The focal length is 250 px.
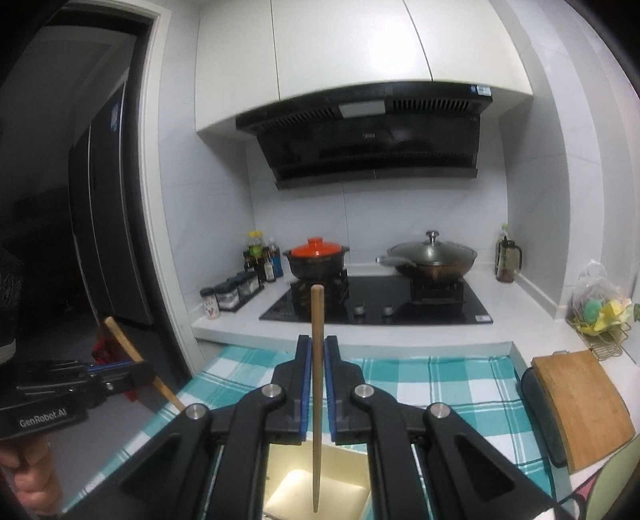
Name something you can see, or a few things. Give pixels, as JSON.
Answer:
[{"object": "wooden cutting board", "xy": [579, 404]}]

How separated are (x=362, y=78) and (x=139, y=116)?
2.391 feet

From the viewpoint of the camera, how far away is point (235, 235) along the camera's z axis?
107.2cm

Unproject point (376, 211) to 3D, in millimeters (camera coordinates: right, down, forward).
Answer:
(271, -293, 1053)

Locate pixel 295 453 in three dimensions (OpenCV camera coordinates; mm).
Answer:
(-31, 262, 296)

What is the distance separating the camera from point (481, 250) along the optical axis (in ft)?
3.115

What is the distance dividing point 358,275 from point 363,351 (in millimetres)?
544

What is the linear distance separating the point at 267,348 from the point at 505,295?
858 millimetres

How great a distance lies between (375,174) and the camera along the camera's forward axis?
3.052 feet

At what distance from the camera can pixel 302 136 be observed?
0.839 metres

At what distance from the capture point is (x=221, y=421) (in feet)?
0.217

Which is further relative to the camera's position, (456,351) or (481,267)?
(481,267)

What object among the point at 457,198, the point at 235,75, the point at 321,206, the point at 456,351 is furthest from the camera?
the point at 321,206

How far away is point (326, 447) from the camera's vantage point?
0.899ft

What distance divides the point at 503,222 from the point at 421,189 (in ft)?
1.392

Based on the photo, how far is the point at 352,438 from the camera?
2.60 inches

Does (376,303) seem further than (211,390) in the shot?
Yes

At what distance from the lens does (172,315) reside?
2.408ft
